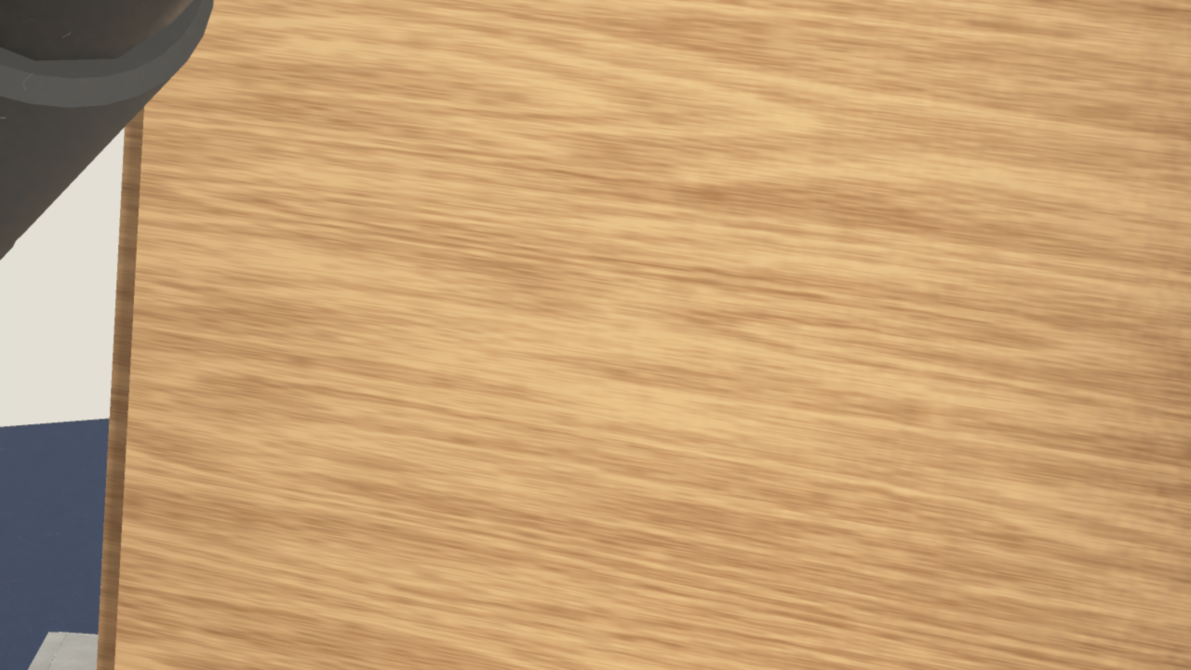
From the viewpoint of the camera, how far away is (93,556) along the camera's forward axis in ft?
15.451

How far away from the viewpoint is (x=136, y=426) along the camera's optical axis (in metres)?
0.649

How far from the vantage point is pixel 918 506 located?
580 millimetres

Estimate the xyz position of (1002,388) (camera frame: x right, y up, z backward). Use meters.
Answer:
(0.078, -0.010, -0.570)

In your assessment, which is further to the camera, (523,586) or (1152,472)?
(523,586)

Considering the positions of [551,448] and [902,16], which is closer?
[902,16]

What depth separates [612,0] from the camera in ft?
1.939

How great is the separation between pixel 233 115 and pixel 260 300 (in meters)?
0.040

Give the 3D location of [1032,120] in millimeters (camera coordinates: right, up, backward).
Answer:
(83, 41, -561)

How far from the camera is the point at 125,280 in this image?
2.129 feet

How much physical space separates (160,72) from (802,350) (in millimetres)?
186

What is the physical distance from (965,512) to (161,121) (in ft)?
0.632

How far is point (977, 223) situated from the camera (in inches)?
22.34

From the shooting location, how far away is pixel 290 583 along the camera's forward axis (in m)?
0.638

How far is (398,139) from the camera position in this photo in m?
0.614

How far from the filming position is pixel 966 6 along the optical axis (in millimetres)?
563

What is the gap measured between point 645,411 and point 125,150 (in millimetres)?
133

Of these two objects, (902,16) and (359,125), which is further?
(359,125)

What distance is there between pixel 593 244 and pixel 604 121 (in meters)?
0.025

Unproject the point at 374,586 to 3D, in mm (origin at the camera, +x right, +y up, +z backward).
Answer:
(-47, -53, -630)

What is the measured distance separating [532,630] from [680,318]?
7.5 cm
